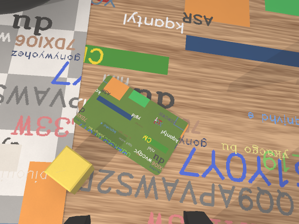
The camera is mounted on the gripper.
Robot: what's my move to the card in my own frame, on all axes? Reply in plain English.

To get to the card: 8 millimetres to the left, 5 millimetres up and 117 millimetres forward.

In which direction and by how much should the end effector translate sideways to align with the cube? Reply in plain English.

Looks like 50 millimetres to the left.

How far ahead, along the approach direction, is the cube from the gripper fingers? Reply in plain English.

Around 70 millimetres forward.

